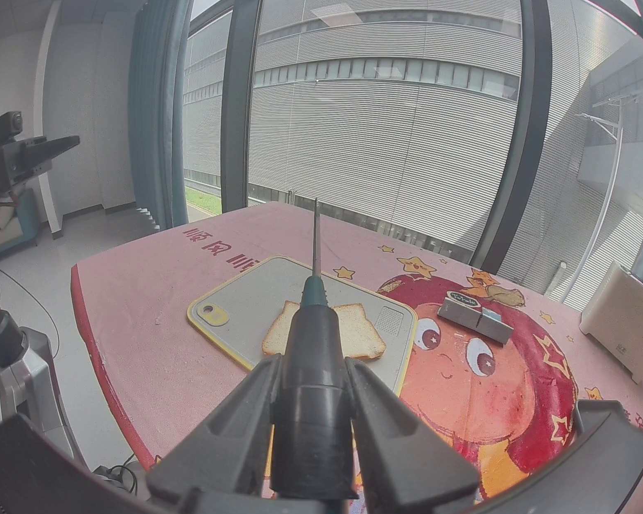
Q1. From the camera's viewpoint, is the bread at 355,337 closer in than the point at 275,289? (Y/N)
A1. Y

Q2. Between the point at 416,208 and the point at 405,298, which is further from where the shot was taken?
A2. point at 416,208

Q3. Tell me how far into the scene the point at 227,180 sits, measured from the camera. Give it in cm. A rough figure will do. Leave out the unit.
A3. 127

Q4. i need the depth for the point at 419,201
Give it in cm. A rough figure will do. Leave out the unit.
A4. 88

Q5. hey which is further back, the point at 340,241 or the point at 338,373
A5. point at 340,241

